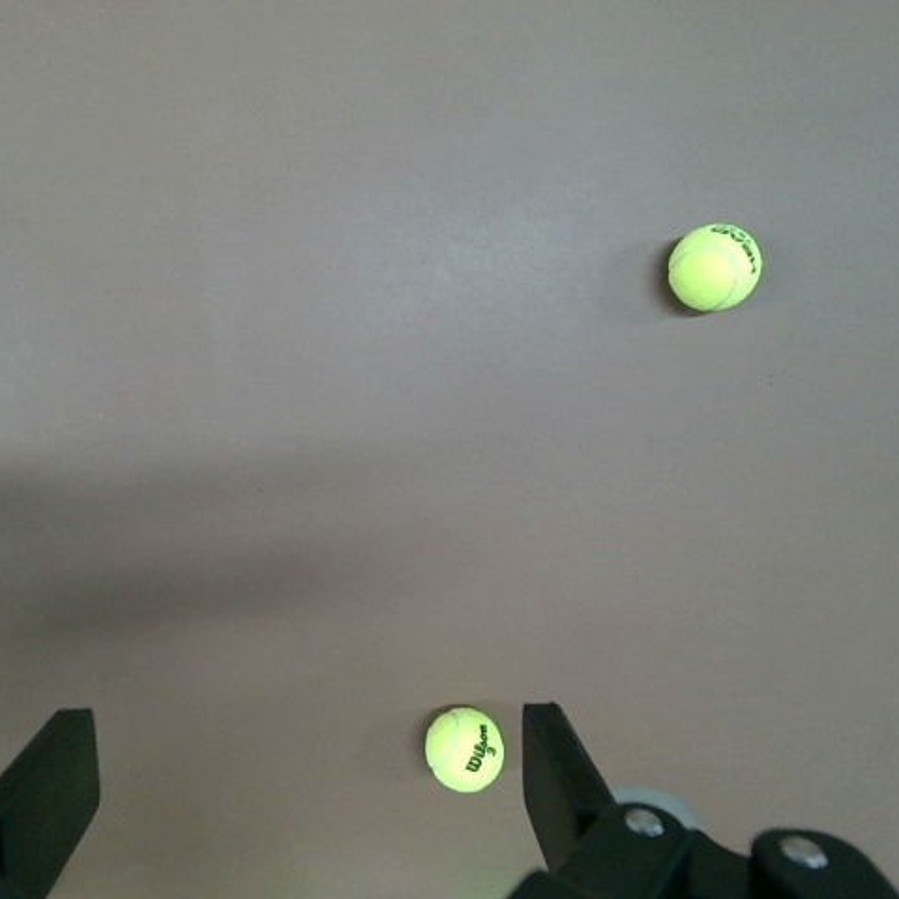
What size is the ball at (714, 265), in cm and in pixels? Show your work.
True size ≈ 6.4 cm
Edge pixels: (701, 227), (728, 307)
Apparent size = √((728 − 701)² + (307 − 227)²) = 84 px
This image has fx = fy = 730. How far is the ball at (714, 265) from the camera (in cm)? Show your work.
Depth = focal length × true size ÷ apparent size = 730 × 6.4 ÷ 84 = 55.6 cm
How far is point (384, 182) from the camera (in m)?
0.596
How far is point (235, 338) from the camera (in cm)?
61.9
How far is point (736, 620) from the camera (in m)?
0.644
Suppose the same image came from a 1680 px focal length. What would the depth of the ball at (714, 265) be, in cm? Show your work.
Depth = focal length × true size ÷ apparent size = 1680 × 6.4 ÷ 84 = 128.0 cm
